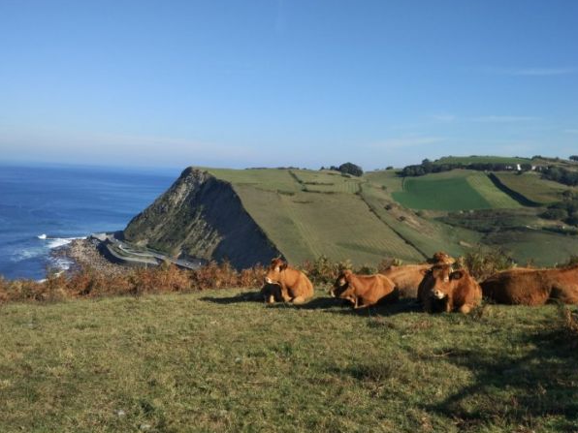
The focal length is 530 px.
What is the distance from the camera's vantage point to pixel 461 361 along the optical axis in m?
8.82

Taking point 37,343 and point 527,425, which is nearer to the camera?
point 527,425

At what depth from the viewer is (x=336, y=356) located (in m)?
9.45

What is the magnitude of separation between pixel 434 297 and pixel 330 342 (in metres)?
2.98

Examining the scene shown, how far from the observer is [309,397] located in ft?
25.4

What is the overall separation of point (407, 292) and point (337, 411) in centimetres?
721

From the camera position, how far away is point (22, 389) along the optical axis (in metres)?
8.60

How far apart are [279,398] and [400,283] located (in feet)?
23.4

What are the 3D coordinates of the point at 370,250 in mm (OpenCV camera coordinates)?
(12012, 5015, 78086)

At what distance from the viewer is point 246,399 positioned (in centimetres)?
778

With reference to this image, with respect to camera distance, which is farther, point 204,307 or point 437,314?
point 204,307

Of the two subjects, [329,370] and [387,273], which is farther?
[387,273]

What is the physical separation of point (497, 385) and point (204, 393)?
4362 millimetres

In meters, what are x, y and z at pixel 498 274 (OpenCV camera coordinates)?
(5.06, 1.41, 12.90)

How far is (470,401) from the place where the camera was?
731cm

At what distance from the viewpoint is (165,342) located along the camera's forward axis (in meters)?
11.0

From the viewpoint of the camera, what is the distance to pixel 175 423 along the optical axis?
7.04 metres

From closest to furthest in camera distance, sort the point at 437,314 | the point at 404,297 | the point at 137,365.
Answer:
the point at 137,365 < the point at 437,314 < the point at 404,297

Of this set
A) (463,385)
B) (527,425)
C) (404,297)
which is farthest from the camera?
(404,297)

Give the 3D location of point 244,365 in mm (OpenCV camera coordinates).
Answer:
(-773, 2616, 9245)

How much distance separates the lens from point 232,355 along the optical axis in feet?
32.4

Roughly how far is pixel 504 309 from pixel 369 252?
2586 inches

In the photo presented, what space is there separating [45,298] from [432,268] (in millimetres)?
12100
